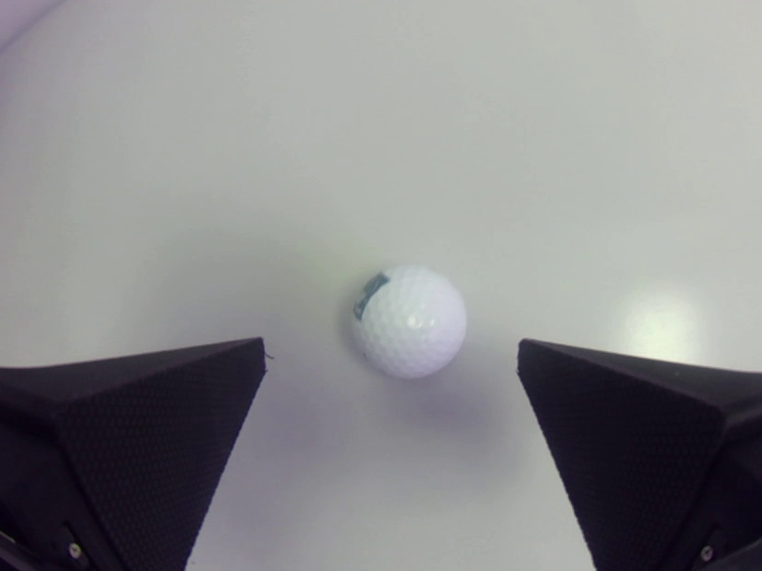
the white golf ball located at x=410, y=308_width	4cm
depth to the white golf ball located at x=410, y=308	14cm
